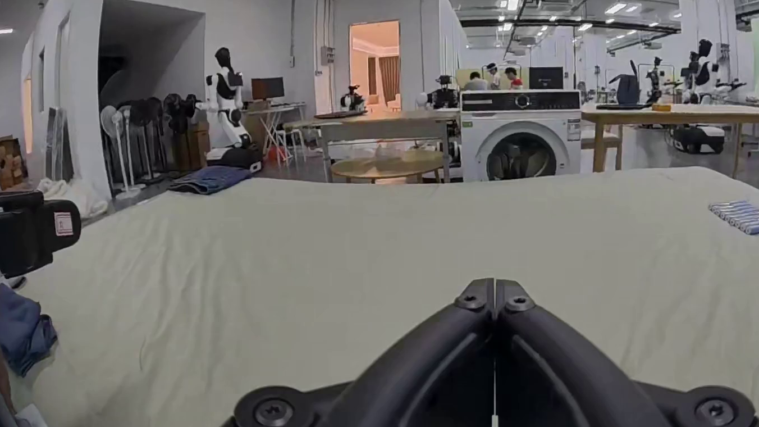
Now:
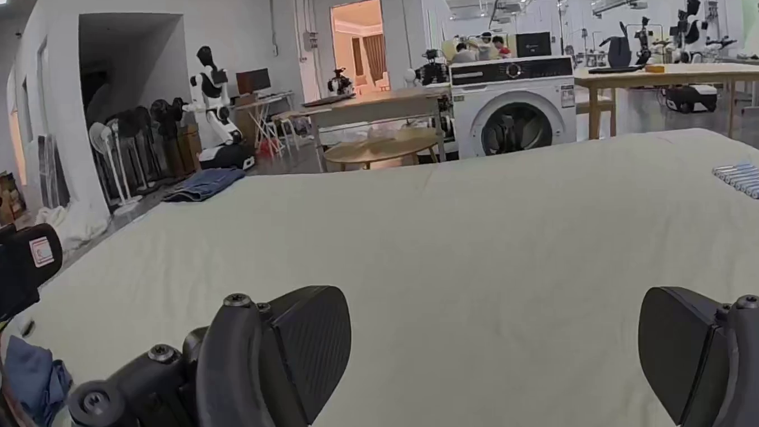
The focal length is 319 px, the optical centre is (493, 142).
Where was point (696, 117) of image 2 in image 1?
[702, 158]
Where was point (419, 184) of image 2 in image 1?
[422, 200]
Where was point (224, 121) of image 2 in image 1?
[235, 123]
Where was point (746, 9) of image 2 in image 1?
[757, 52]
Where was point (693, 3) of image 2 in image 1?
[705, 44]
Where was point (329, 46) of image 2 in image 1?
[345, 62]
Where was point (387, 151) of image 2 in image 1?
[392, 170]
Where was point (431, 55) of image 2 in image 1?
[445, 81]
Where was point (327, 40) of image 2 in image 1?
[343, 57]
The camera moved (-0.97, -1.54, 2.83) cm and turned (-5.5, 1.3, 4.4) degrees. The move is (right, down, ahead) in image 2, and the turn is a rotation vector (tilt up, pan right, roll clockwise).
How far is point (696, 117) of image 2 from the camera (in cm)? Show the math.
Match in image 1: (702, 158)
Lens distortion: too large to triangulate
Depth by eye ≈ 373.2 cm
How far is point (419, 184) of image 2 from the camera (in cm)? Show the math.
Match in image 1: (422, 200)
Lens distortion: small
Corrected for the turn = (422, 200) rotated by (5.5, -1.3, -4.4) degrees = (419, 175)
Disparity in y = 175 − 184 = -9 px, too small to triangulate
Depth by eye ≈ 84.1 cm
